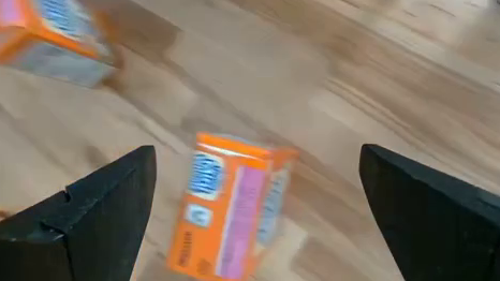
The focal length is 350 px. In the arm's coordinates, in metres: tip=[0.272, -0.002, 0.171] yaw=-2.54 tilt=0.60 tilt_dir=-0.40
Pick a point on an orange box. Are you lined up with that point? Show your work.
Orange box: at (44, 35)
Going straight down, the gripper lands at: (322, 152)
Error right in the picture ≈ -0.180 m
Error up in the picture ≈ 0.084 m
Picture right, in the arm's axes = (cos(yaw), sin(yaw)) = (cos(-2.54), sin(-2.54)) = (-0.824, -0.566)
Picture up, in the arm's axes = (-sin(yaw), cos(yaw)) = (0.566, -0.824)
Move = error right * picture right + error up * picture up = -0.180 * (-0.824, -0.566) + 0.084 * (0.566, -0.824) = (0.196, 0.033) m
New position = tip + move = (0.272, -0.002) + (0.196, 0.033) = (0.468, 0.031) m
Length of the move = sqrt(0.196^2 + 0.033^2) = 0.199 m
Lined up (within 0.02 m)? 0.199 >= 0.02, so no
